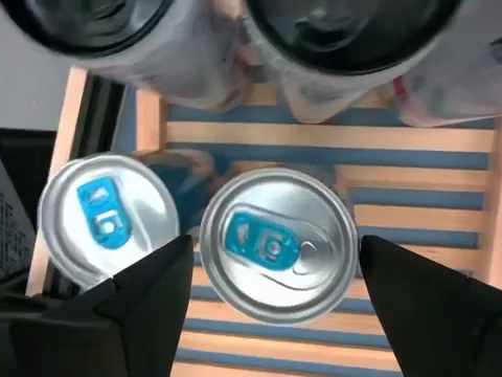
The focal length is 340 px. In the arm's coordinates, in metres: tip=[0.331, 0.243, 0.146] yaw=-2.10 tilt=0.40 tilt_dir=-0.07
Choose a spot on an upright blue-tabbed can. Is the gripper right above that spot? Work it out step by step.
Upright blue-tabbed can: pixel (276, 246)
Spot straight below the gripper: (278, 248)
Gap right in the image: about -0.001 m
Gap up in the image: about 0.001 m
Image right, in the arm's axes = (cos(yaw), sin(yaw)) = (cos(-2.10), sin(-2.10)) = (-0.505, -0.863)
Image up, in the arm's axes = (-sin(yaw), cos(yaw)) = (0.863, -0.505)
Move = gap right * image right + gap up * image up = -0.001 * (-0.505, -0.863) + 0.001 * (0.863, -0.505) = (0.001, 0.000) m
Goal = tip + move = (0.331, 0.243) + (0.001, 0.000) = (0.332, 0.243) m
Distance to move = sqrt(0.001^2 + 0.000^2) = 0.001 m
Lined up (within 0.02 m)? 0.001 < 0.02, so yes
